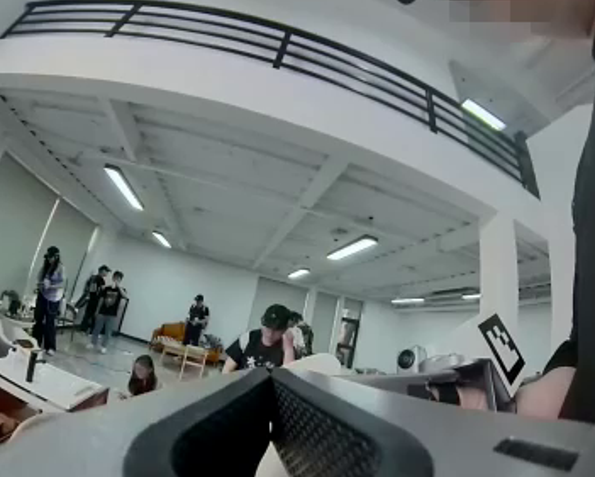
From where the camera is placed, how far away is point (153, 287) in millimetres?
4641

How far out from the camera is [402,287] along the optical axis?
5.358 meters

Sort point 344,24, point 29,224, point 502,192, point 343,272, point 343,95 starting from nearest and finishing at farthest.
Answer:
point 343,95
point 502,192
point 344,24
point 29,224
point 343,272

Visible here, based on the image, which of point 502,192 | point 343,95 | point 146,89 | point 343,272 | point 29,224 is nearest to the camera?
point 146,89

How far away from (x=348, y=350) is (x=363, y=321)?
2.132 feet

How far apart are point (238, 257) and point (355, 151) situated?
4.232m

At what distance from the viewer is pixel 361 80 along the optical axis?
2182 millimetres

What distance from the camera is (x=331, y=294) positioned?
5.061 m

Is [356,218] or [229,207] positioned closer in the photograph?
[356,218]

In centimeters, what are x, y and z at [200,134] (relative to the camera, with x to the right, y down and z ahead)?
(-89.4, -98.9, 221.1)

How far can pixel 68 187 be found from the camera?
11.755 ft

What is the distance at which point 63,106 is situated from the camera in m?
1.853

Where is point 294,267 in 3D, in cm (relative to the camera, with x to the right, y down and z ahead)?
(-6.2, 57.5, 506.6)

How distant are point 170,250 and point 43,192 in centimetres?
268.3

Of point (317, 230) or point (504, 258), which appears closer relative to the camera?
point (504, 258)

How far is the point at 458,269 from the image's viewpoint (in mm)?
4351

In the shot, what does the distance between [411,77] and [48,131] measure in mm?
4433

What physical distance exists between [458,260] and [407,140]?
118.49 inches

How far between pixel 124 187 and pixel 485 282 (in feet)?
13.195

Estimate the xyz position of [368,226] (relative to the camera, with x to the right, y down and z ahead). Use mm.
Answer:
(906, -152, 3227)

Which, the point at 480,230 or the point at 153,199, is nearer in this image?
the point at 480,230

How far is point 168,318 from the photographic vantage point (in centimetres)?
457.3

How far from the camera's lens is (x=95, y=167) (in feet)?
10.260
